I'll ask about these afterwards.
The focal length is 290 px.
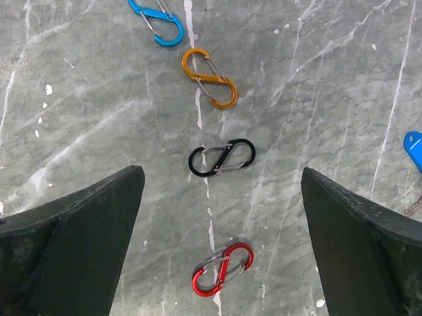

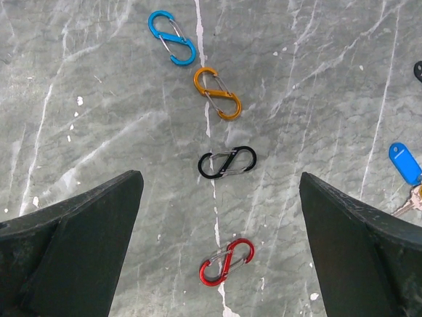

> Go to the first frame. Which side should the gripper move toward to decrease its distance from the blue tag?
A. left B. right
B
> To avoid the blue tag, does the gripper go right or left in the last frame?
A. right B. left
B
